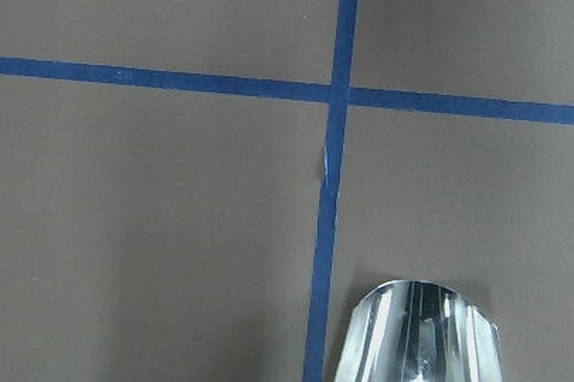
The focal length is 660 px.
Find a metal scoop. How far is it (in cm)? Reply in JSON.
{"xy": [414, 374], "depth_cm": 32.6}
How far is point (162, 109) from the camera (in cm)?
36.4
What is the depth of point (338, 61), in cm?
35.6
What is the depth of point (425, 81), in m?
0.35
